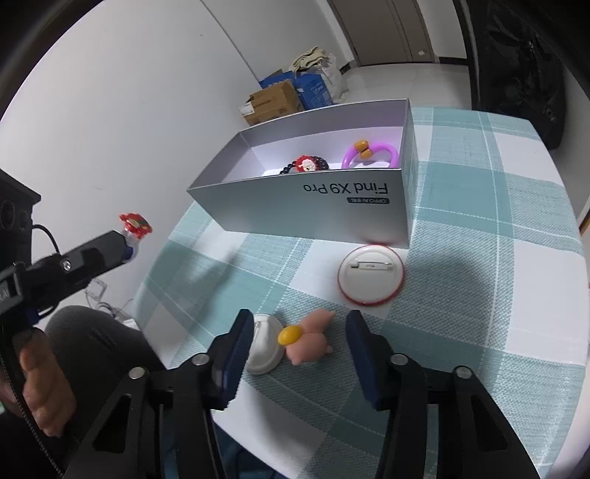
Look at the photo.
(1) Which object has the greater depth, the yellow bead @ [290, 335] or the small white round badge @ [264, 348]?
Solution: the small white round badge
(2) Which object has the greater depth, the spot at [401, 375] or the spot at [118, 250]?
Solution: the spot at [118, 250]
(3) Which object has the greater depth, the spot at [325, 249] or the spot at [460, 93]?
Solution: the spot at [460, 93]
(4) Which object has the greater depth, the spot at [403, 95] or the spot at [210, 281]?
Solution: the spot at [403, 95]
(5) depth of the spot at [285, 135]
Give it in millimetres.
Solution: 203 millimeters
